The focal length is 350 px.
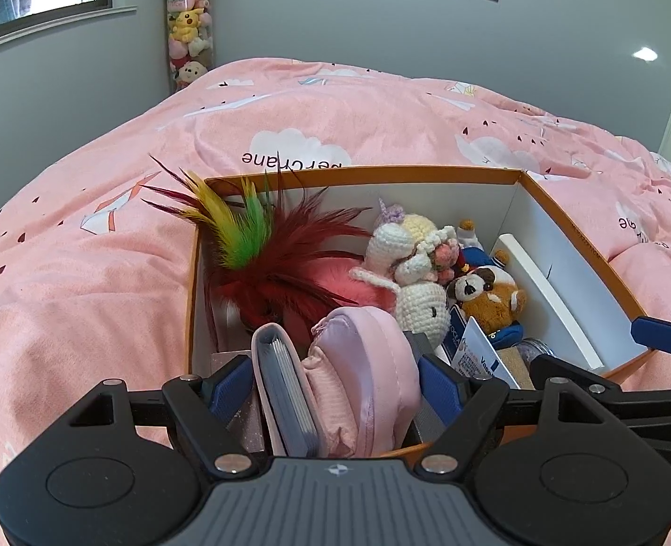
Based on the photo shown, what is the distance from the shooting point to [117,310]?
205 millimetres

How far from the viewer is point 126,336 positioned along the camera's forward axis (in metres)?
0.194

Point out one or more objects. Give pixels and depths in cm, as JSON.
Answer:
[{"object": "pink pouch", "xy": [373, 377], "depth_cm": 13.7}, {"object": "brown plush dog", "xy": [486, 297], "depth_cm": 26.2}, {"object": "crocheted white doll", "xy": [420, 306], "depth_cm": 24.7}, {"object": "feather toy", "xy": [251, 240], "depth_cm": 24.1}, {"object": "white tray insert", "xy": [547, 292], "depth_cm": 25.9}]

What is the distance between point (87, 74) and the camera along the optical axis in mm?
1043

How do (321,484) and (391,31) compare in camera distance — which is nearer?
(321,484)

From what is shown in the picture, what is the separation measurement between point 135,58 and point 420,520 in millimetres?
1987

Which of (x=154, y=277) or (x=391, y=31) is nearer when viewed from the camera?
(x=154, y=277)

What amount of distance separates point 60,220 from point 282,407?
1.285ft

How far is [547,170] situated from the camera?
56.2cm

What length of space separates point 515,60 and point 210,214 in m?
2.036

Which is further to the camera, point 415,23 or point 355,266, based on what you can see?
point 415,23

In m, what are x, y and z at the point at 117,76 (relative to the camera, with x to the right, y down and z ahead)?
(-1.039, -0.940, 1.241)

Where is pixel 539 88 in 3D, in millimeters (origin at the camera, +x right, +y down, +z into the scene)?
(1180, -1072, 1570)

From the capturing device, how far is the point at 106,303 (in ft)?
0.661

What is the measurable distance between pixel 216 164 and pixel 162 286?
0.208 meters

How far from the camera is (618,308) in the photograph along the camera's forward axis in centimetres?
20.0

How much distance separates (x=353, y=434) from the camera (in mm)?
140

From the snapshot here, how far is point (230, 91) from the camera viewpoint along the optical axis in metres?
0.800
